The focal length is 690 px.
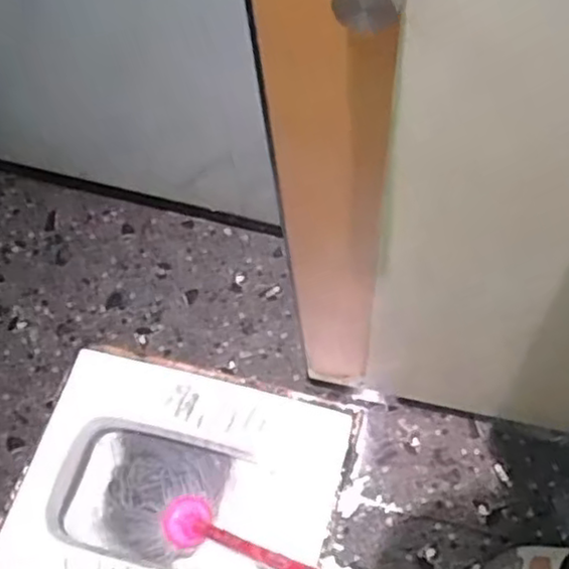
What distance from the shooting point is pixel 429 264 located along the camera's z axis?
0.706 m

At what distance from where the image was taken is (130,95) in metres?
1.080

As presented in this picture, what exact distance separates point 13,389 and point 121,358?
0.183 metres

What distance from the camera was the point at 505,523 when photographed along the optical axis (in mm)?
1098

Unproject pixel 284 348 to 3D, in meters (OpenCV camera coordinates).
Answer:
(0.001, 0.113, 1.236)

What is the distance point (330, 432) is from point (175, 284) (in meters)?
0.391

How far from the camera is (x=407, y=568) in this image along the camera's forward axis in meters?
1.082

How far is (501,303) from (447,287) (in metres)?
0.062

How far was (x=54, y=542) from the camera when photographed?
1.140m

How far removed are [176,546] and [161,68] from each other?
2.458 ft

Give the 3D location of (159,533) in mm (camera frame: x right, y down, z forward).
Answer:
(-198, 398, 1166)

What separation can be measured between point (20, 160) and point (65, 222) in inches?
5.54

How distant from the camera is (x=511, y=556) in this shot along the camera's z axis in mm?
1069

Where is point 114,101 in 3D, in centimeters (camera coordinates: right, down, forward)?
(-27.3, -29.6, 111.9)

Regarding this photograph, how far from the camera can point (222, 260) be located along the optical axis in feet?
4.314

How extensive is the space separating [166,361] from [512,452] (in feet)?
1.989

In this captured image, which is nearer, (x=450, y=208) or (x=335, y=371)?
(x=450, y=208)

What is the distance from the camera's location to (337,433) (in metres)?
1.174

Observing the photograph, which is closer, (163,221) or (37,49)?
(37,49)

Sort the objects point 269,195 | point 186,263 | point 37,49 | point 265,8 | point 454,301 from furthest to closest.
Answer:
1. point 186,263
2. point 269,195
3. point 37,49
4. point 454,301
5. point 265,8

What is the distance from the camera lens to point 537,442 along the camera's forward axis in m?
1.143

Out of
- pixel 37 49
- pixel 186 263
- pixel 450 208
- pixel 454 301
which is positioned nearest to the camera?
pixel 450 208

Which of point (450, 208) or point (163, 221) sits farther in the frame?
point (163, 221)
